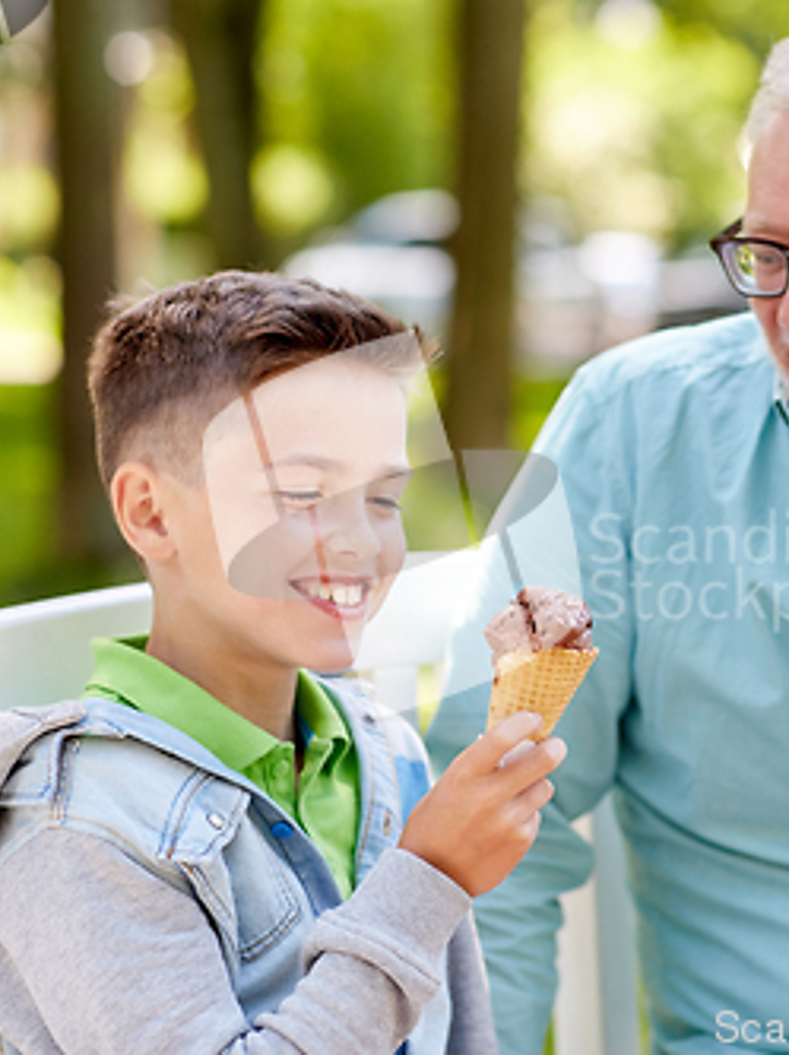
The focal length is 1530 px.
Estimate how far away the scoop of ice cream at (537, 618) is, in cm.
143.6
